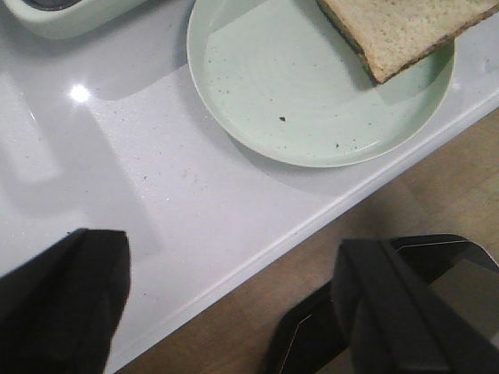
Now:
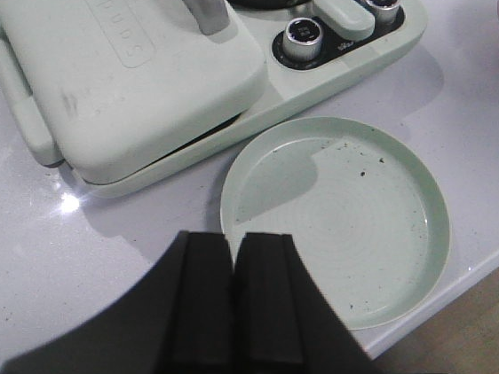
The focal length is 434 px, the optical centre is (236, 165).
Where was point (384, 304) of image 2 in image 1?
[373, 141]
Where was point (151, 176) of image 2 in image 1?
[103, 8]
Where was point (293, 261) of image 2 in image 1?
on the gripper
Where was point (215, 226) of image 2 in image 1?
[187, 69]
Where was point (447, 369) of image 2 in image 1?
[448, 230]
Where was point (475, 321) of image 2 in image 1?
[481, 184]
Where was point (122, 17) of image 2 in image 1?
out of view
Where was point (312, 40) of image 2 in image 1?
out of view
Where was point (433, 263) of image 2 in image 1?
[432, 94]
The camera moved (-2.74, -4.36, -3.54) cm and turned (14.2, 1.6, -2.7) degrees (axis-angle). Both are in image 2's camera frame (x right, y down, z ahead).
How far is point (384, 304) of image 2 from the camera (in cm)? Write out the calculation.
In image 1: (373, 141)
Lens distortion: small
Without the rotation = (373, 141) rotated by (-14.2, -1.6, 2.7) degrees = (361, 256)
Disparity in y = 256 - 304 = -48 px
Pixels from centre = 256 - 165 = 91 px
Depth = (focal length * move down - pixels from centre * move ahead) / disparity = (434 * (-4.36) - 91 * (-3.54)) / (-48) = (-1892.24 - (-322.14)) / (-48) = -1570.1 / (-48) = 32.7 cm
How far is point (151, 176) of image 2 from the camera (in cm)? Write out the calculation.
In image 1: (103, 8)
Lens distortion: small
Without the rotation = (103, 8) rotated by (-14.2, -1.6, 2.7) degrees = (102, 115)
Disparity in y = 115 - 176 = -61 px
Pixels from centre = 115 - 165 = -50 px
Depth = (focal length * move down - pixels from centre * move ahead) / disparity = (434 * (-4.36) - (-50) * (-3.54)) / (-61) = (-1892.24 - 177) / (-61) = -2069.24 / (-61) = 33.9 cm
